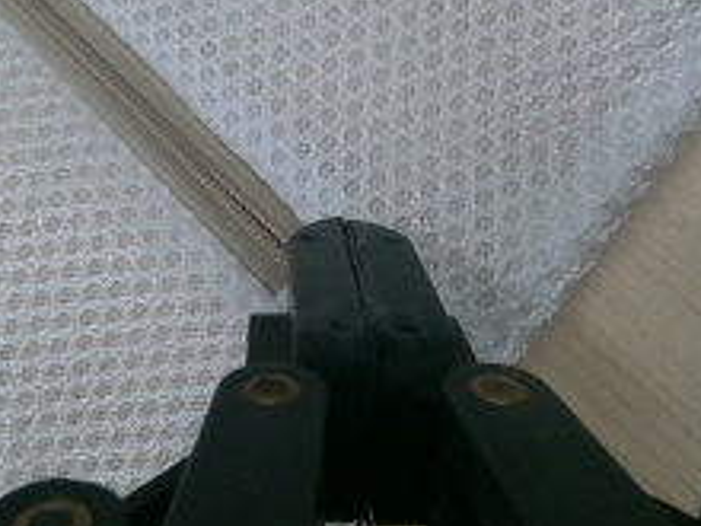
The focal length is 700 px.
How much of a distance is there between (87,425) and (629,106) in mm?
100

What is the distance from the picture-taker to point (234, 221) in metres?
0.116

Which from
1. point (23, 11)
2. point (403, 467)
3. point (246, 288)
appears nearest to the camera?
point (403, 467)

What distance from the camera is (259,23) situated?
117 mm

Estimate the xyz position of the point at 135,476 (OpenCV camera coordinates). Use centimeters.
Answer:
(-3.2, 3.2, 10.1)

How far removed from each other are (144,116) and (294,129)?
2.8cm

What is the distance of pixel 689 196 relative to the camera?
10.9 cm

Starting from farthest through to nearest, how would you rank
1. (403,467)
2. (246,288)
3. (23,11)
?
(23,11), (246,288), (403,467)

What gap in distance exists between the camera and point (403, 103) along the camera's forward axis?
0.113 metres

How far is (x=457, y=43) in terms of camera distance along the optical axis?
113mm

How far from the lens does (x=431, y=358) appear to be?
73 millimetres

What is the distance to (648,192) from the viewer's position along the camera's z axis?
109 mm

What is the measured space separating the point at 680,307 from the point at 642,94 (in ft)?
0.107

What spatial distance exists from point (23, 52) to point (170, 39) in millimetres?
29

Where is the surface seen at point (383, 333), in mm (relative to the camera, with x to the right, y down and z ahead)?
(3, 7, 73)

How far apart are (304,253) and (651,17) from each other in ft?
0.221

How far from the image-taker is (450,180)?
0.364 ft

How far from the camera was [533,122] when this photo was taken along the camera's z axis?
0.361ft

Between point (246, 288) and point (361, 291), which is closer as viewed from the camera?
point (361, 291)

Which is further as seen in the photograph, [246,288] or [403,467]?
[246,288]

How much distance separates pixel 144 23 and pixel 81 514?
0.301 ft

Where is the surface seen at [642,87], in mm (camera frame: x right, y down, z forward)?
(44, -27, 109)
